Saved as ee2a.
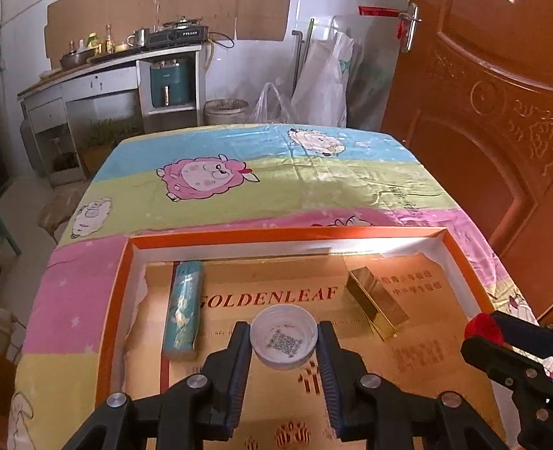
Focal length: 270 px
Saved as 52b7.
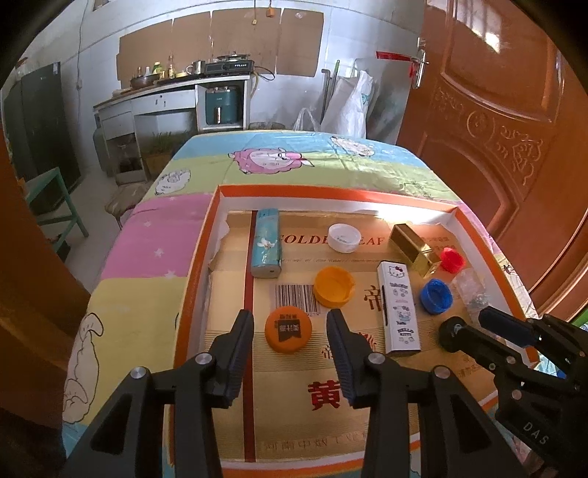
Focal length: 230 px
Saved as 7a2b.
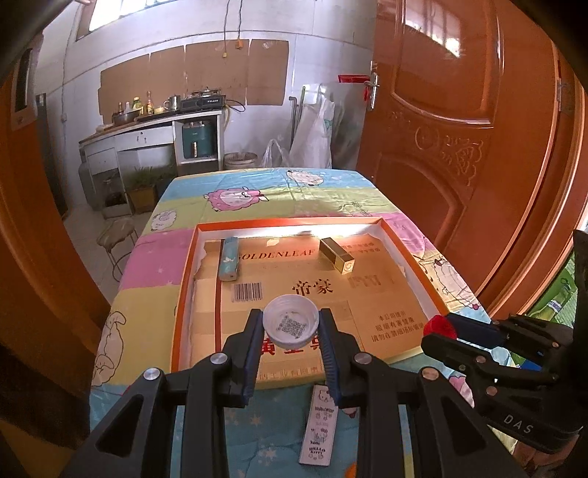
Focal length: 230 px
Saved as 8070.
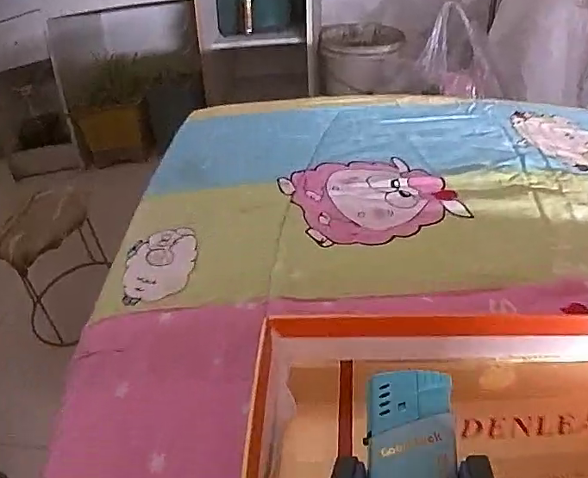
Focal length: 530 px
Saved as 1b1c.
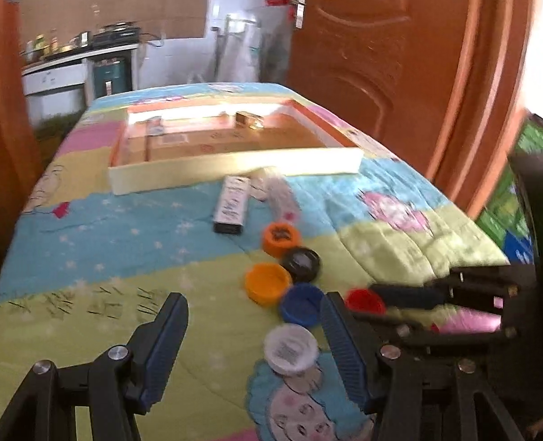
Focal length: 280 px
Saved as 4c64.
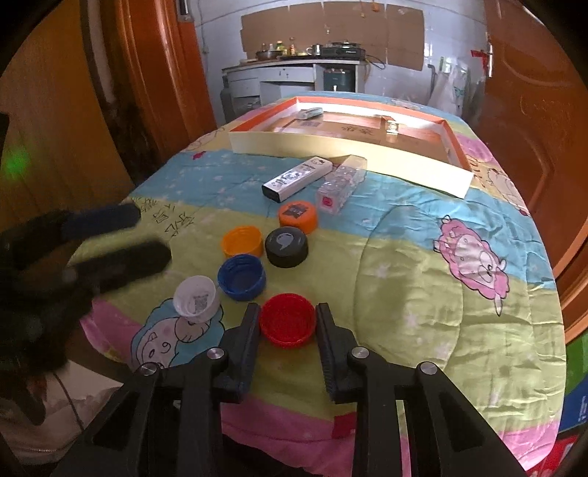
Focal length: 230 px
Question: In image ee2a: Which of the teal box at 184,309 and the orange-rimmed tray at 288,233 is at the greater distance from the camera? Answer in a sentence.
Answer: As for the teal box at 184,309 and the orange-rimmed tray at 288,233, the farther away is the orange-rimmed tray.

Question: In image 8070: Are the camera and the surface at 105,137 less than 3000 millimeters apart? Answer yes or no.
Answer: Yes

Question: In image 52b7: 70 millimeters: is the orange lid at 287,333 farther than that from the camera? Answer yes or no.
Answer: Yes

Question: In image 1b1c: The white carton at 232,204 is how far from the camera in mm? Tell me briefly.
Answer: The depth of the white carton at 232,204 is 250 millimeters.

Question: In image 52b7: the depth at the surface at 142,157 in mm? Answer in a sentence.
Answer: The z-distance from the camera to the surface at 142,157 is 1338 millimeters.

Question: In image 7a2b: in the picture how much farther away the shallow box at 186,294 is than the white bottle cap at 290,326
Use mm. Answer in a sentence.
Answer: With the white bottle cap at 290,326 set to zero depth, the shallow box at 186,294 sits at 111 millimeters.

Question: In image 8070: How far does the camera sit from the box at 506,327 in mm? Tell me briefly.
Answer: The depth of the box at 506,327 is 235 millimeters.

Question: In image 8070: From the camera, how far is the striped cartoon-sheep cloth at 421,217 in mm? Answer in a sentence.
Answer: The camera is separated from the striped cartoon-sheep cloth at 421,217 by 351 millimeters.

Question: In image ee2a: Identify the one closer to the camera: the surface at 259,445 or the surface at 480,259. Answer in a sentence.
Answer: Of the two, the surface at 259,445 and the surface at 480,259, the one nearest the camera is the surface at 259,445.

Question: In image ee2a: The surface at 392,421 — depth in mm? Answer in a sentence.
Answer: Looking through the camera, the surface at 392,421 is about 53 millimeters away.

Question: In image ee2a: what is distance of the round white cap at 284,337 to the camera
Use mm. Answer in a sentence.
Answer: The estimated depth of the round white cap at 284,337 from the camera is 113 millimeters.

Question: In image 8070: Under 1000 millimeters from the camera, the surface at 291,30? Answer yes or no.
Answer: No

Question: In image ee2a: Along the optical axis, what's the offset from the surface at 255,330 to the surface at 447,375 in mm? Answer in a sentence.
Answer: The offset in depth of the surface at 447,375 relative to the surface at 255,330 is 40 millimeters.

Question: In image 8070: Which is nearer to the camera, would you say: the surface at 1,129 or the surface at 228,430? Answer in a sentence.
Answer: Of the surface at 1,129 and the surface at 228,430, nearest the camera position is the surface at 228,430.

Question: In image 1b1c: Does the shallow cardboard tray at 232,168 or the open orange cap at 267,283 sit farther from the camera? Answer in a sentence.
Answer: In terms of distance to the camera, between the shallow cardboard tray at 232,168 and the open orange cap at 267,283 the larger belongs to the shallow cardboard tray.

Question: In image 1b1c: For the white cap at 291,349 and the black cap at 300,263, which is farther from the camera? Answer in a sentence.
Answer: Between the white cap at 291,349 and the black cap at 300,263, the greater distance from the camera belongs to the black cap.

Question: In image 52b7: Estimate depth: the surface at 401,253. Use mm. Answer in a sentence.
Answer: Looking through the camera, the surface at 401,253 is about 208 millimeters away.

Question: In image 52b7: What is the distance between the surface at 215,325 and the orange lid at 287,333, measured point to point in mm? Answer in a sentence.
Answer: From the surface at 215,325 to the orange lid at 287,333 it is 50 millimeters.

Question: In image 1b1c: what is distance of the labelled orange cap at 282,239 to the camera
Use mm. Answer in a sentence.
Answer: Measured from the camera, the labelled orange cap at 282,239 is 218 millimeters away.

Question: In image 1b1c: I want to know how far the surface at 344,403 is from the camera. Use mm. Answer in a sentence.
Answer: The distance from the camera to the surface at 344,403 is 131 millimeters.

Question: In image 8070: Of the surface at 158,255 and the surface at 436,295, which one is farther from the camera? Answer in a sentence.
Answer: Comparing how far the surface at 436,295 and the surface at 158,255 are from the camera, the farther is the surface at 158,255.

